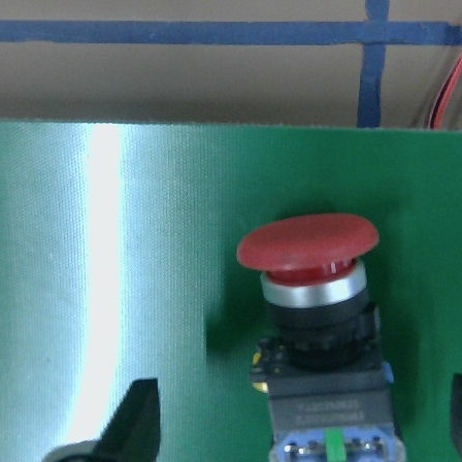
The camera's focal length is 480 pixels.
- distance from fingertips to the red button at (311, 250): 2.1 inches
